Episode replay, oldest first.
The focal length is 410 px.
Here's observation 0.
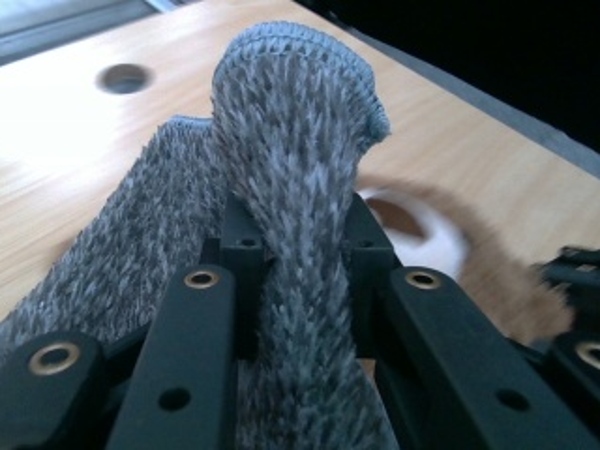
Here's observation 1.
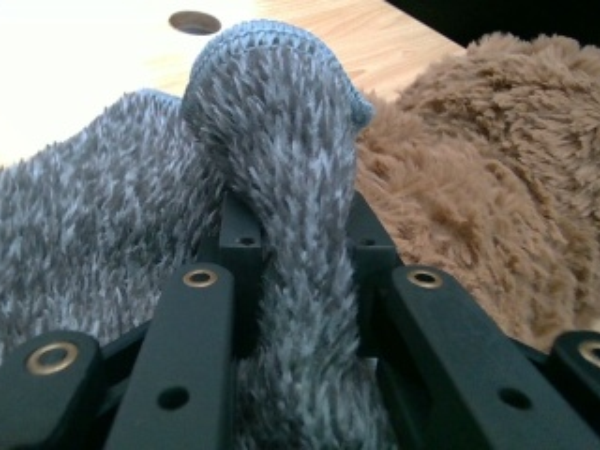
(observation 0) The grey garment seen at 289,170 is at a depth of 9 cm.
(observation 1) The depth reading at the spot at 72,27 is 33 cm.
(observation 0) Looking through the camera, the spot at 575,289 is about 23 cm away.
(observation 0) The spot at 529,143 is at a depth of 40 cm.
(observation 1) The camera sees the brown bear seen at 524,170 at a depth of 18 cm.
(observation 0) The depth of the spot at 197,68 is 41 cm.
